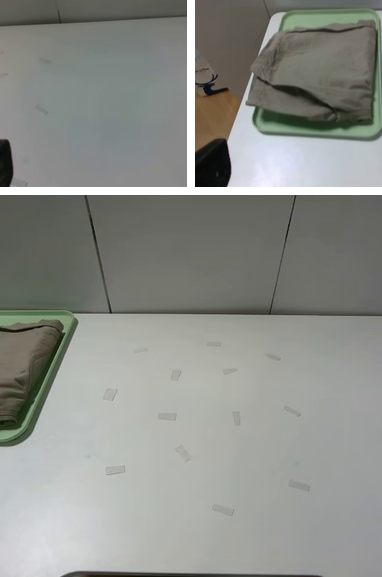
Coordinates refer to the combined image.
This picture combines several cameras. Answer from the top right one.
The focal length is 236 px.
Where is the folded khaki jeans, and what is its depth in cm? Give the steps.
Pixel: (319, 74)
Opposite edges: (251, 65), (374, 72)
Size in pixels = sqrt((374 - 251)**2 + (72 - 65)**2) = 123 px
Actual size ~ 26.0 cm
Depth = focal length * actual size / size in pixels = 236 * 26.0 / 123 = 49.9 cm
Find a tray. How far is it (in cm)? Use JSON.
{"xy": [377, 113], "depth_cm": 46.5}
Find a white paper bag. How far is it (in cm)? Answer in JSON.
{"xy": [203, 71], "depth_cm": 132.3}
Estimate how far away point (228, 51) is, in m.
0.95
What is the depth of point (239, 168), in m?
0.44
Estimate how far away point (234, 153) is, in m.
0.46
